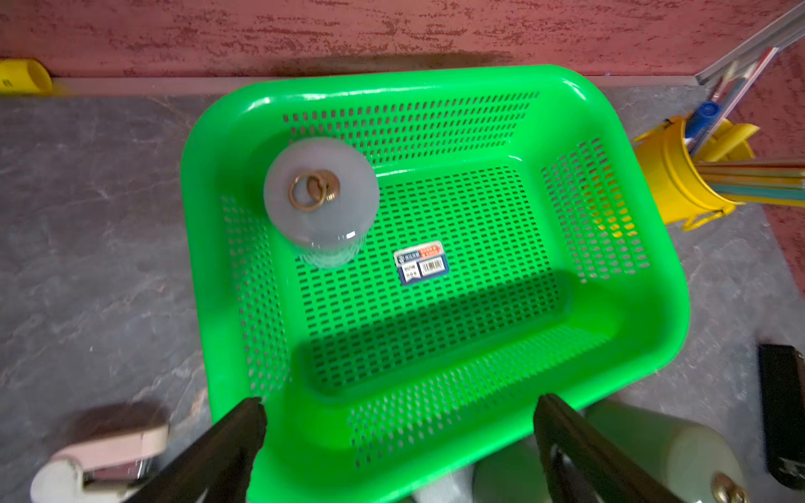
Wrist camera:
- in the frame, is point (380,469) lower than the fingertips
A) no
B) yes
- B)
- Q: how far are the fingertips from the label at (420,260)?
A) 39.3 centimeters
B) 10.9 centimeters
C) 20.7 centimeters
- C)
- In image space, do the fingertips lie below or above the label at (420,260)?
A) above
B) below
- B)
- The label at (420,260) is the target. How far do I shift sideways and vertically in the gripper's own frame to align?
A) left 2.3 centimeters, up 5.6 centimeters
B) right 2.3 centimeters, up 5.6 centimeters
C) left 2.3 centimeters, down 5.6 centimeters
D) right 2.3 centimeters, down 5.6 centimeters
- D)
